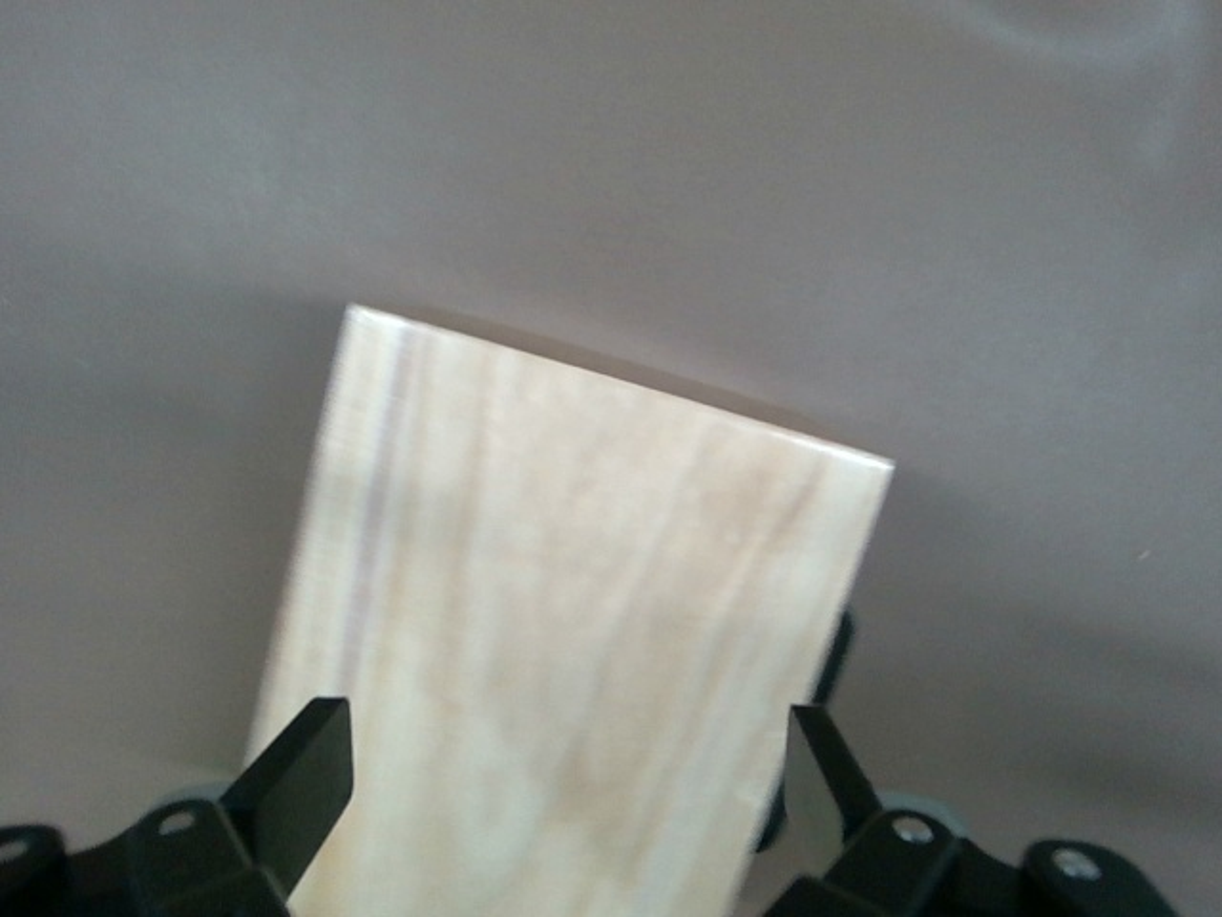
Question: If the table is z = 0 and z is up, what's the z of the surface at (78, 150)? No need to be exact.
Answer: It's 0 centimetres up.

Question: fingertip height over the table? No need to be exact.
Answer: The drop is 40 centimetres.

